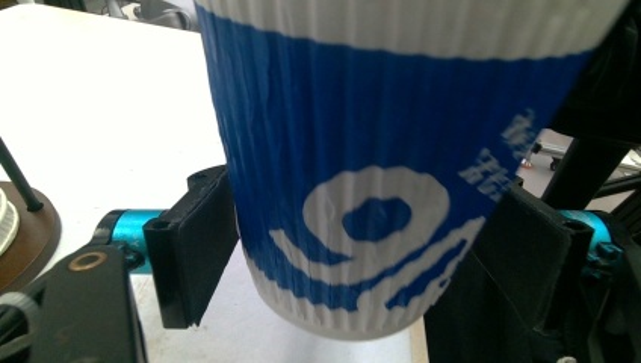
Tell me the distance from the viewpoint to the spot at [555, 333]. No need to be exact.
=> 77 mm
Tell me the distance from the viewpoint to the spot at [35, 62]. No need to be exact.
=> 371 mm
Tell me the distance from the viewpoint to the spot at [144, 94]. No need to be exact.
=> 350 mm
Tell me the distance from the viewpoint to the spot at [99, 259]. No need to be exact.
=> 62 mm
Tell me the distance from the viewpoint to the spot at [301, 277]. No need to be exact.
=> 72 mm
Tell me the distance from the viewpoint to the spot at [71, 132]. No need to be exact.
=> 292 mm
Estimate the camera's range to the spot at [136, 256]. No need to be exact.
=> 73 mm
